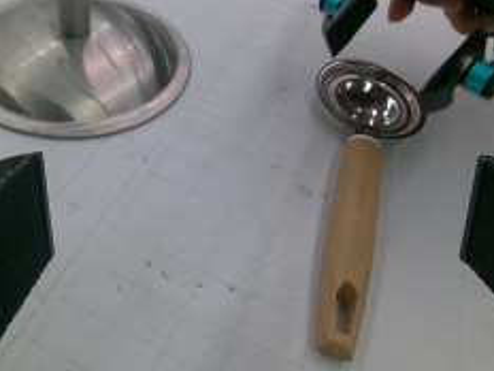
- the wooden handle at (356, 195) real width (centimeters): 2
